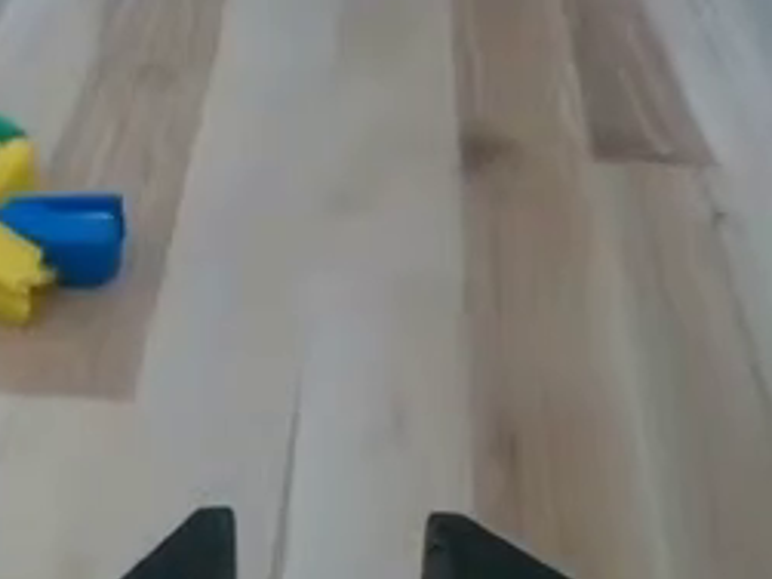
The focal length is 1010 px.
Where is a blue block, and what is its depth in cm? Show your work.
Location: (69, 223)
Edges: (58, 195), (58, 281)
Span in pixels = 281 - 195 = 86 px
Real span ~ 2.6 cm
Distance from the camera = focal length * real span / span in pixels = 1010 * 2.6 / 86 = 30.5 cm
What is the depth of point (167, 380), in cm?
26.9
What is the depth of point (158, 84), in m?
0.362
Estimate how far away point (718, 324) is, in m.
0.276
